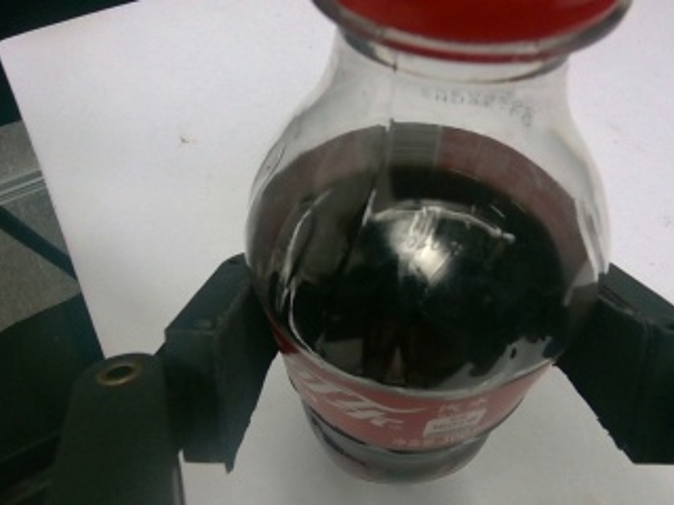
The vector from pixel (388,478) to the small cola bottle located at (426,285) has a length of 0.08 meters.
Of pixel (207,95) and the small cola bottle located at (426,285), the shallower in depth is the small cola bottle located at (426,285).
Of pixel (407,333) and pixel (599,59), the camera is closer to pixel (407,333).
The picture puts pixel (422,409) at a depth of 0.07 meters.
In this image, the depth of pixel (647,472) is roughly 0.16 meters.
